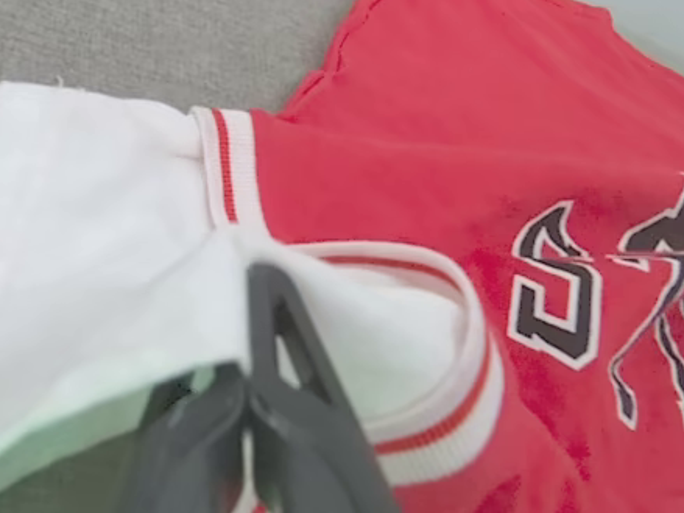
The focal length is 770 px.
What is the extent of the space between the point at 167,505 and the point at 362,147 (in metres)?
0.151

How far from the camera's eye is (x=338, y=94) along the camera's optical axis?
232 millimetres

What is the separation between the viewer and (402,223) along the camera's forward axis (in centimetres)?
20.5

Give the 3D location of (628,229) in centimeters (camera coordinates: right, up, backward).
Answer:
(8.9, 0.9, -25.6)

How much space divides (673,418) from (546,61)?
5.78 inches

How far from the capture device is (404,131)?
229mm

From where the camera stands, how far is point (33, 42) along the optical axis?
0.191m

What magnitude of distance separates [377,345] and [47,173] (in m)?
0.087

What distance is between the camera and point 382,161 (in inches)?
8.21

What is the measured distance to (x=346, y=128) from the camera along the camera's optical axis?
8.67 inches

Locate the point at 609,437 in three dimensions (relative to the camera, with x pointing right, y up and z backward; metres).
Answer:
(0.066, -0.045, -0.208)

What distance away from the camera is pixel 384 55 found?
0.254 metres

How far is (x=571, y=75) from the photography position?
0.318m

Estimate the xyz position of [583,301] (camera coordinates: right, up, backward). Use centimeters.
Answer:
(6.5, -1.2, -22.2)

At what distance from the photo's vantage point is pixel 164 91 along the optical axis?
206 millimetres

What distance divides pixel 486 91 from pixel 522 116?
0.049 ft

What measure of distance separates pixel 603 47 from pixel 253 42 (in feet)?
0.626
